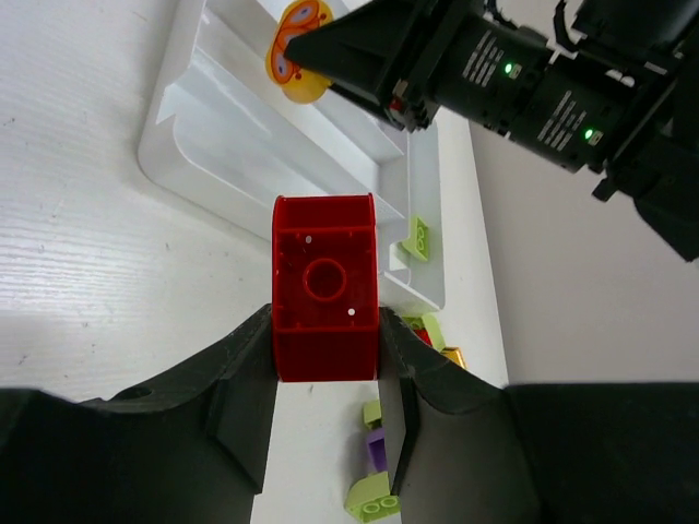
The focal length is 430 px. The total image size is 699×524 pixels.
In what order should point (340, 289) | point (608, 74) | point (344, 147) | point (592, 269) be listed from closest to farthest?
1. point (340, 289)
2. point (608, 74)
3. point (344, 147)
4. point (592, 269)

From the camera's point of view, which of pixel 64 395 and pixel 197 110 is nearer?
pixel 64 395

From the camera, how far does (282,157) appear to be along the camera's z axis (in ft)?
1.145

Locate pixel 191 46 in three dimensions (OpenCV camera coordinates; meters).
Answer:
(-0.095, -0.132, 0.252)

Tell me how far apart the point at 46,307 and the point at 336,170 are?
23.9 cm

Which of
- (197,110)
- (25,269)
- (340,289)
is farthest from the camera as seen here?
(197,110)

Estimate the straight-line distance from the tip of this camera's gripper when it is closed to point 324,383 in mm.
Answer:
213

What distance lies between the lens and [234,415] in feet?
0.278

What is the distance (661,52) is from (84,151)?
303 mm

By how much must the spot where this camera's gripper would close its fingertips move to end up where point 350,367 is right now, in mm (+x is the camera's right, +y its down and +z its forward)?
(5, 15, -16)

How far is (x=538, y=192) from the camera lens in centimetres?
83.0

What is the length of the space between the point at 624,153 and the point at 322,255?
19.5 centimetres

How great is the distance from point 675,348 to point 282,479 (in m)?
0.685

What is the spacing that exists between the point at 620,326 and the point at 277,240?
77.1 cm

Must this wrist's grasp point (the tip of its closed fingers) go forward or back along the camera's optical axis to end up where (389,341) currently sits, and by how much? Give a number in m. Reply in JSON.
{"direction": "back", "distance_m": 0.040}

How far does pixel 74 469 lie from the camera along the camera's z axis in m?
0.041

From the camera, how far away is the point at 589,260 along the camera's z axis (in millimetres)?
764

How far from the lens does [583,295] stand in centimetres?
76.2

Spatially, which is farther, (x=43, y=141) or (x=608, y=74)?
(x=608, y=74)

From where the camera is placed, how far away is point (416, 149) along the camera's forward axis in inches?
22.41

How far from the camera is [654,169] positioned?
0.225 m

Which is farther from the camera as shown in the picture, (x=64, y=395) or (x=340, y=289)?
(x=64, y=395)

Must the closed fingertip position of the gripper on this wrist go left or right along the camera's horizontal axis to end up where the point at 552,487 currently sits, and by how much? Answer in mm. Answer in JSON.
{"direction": "right", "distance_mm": 21}

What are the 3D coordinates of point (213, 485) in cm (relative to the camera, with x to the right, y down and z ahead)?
(-2.4, 3.7, 7.3)

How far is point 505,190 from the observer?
2.850 ft

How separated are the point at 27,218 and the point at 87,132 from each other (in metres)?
0.059

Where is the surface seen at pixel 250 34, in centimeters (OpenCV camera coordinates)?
(-8.1, -18.6, 33.8)
